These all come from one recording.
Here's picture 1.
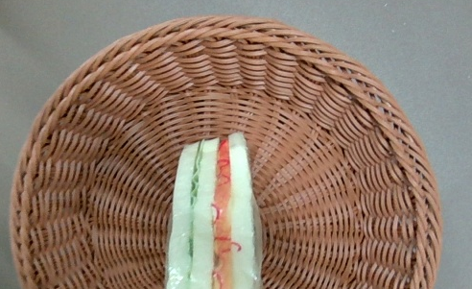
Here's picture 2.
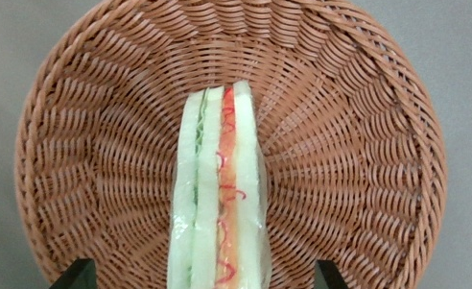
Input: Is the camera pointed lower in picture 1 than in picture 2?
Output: No
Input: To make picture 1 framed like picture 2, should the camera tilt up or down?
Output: Down
